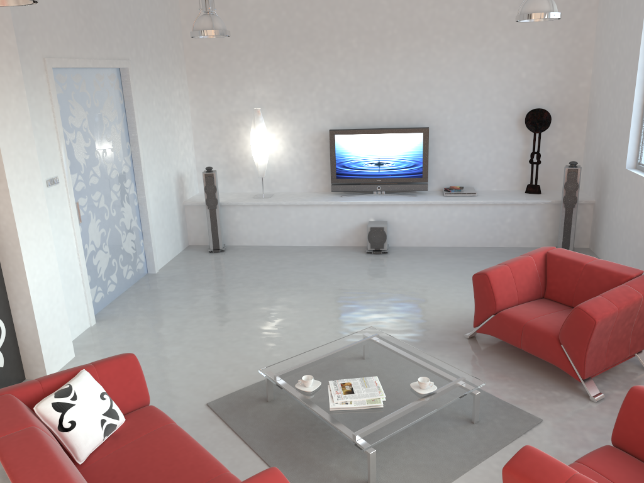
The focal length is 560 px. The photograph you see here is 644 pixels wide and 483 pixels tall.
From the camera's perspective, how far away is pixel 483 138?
768 centimetres

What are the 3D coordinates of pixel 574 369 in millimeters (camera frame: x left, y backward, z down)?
(-1855, -4097, 940)

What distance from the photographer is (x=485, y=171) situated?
7.81 m

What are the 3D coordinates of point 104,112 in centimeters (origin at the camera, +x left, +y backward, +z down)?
(233, -599, -138)

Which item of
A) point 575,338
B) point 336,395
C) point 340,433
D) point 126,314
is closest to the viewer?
point 340,433

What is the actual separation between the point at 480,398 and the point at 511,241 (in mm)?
3796

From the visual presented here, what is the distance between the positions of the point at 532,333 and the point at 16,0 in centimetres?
398

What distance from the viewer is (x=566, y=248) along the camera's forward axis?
703 cm

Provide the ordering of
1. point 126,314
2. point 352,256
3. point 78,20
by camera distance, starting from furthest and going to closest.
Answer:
point 352,256 > point 126,314 > point 78,20

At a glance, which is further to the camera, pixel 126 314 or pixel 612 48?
pixel 612 48

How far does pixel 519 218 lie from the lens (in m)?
7.34

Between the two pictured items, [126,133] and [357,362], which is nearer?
[357,362]

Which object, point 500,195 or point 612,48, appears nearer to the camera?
point 612,48

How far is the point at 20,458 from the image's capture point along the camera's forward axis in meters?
2.50

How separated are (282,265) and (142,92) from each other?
2683 millimetres

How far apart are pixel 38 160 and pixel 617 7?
20.8 ft

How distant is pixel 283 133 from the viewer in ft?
26.4

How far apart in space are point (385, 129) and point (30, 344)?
504 centimetres

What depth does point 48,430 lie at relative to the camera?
292 cm

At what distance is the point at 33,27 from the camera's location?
15.4 feet

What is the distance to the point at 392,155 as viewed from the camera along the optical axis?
7.68m

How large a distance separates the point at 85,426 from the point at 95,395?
0.62 feet

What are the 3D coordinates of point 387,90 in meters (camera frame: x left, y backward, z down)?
(-0.90, -7.67, -2.07)
